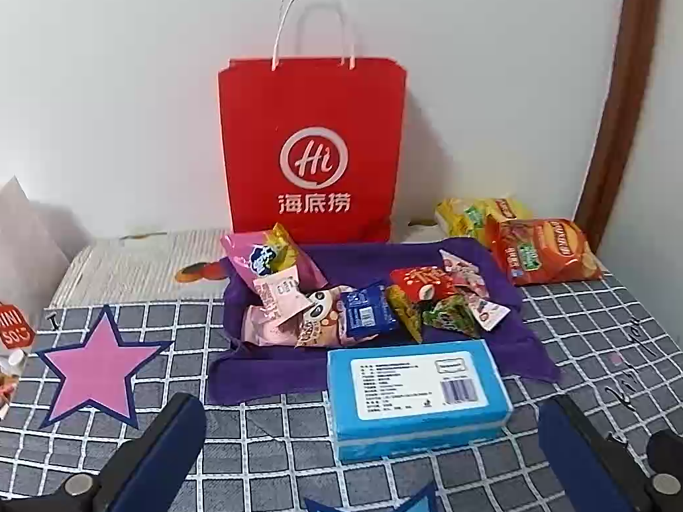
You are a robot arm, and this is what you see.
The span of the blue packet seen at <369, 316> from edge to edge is 4.6 centimeters.
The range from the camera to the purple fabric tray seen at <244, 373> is 37.8 centimeters.
